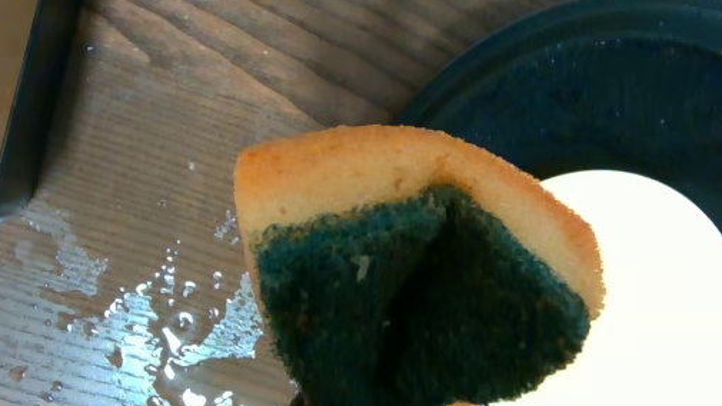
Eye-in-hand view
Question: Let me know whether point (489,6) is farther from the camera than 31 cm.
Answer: no

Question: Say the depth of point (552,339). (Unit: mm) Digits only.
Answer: 61

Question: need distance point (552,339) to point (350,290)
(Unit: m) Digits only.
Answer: 0.03

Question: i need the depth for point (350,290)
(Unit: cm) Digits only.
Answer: 6

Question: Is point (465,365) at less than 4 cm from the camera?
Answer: no

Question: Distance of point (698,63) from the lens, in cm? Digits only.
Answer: 24

